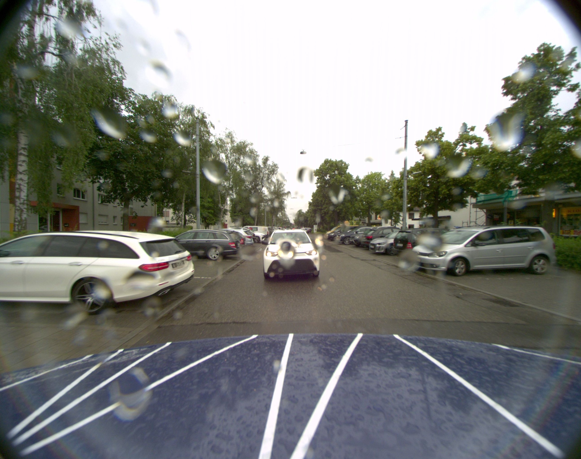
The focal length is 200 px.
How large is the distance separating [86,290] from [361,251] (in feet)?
45.9

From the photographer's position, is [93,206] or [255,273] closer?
[255,273]

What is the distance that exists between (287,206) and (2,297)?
38.9 meters

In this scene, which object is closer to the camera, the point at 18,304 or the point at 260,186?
the point at 18,304

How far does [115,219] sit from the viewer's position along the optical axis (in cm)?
2963

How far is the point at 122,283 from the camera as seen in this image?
3.62 meters

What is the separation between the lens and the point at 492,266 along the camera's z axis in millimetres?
6660

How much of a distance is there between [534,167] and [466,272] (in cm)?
1299

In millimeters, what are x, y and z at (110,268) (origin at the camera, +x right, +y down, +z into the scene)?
(-3293, 661, 3708)

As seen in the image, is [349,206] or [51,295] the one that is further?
[349,206]

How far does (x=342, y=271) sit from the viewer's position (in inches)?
314

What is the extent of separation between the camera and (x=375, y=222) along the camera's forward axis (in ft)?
187

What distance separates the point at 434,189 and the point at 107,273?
73.7ft

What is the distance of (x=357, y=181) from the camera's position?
32540 millimetres

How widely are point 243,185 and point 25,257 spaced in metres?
29.1

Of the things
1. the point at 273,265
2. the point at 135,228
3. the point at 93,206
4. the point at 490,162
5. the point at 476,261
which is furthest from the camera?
the point at 135,228

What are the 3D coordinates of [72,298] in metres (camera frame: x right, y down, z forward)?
(-3.79, 1.14, 3.52)

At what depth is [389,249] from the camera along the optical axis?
38.3ft

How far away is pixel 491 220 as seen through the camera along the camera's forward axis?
2100cm

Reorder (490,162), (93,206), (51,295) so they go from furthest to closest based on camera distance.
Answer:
(93,206), (490,162), (51,295)

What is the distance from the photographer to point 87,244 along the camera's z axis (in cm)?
387

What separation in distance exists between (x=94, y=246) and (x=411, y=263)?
30.3 ft

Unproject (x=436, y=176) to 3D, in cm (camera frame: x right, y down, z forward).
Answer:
(1301, -493, 1831)
